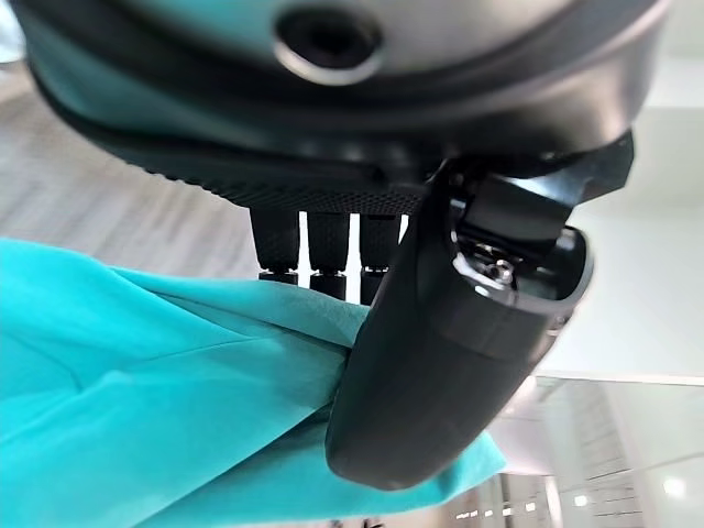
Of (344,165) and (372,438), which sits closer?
(344,165)

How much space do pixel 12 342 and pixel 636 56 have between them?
0.188 meters

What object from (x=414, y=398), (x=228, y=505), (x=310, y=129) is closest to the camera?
(x=310, y=129)

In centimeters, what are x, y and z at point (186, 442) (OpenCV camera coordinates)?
(-6.1, 5.6, 11.3)

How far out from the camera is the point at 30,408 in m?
0.113

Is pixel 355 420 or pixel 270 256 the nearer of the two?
pixel 355 420

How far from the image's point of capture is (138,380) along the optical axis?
0.119m

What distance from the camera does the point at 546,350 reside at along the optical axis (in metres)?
0.064

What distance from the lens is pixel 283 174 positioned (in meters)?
0.063

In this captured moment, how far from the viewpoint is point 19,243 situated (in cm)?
12.6

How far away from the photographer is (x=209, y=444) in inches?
4.42

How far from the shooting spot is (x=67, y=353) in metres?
0.121

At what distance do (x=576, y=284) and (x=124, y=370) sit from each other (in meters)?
0.144

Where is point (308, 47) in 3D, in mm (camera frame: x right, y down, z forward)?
(-7, -29, 42)

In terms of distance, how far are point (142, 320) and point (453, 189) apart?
0.407ft

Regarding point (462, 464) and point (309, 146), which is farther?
point (462, 464)

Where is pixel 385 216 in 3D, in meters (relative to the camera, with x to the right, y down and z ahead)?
(0.006, -0.021, 0.117)

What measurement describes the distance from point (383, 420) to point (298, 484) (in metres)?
0.059

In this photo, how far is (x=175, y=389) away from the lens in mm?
118

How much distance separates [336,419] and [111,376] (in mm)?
86

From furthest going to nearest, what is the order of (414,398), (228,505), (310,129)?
(228,505) → (414,398) → (310,129)

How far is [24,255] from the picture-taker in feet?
0.416
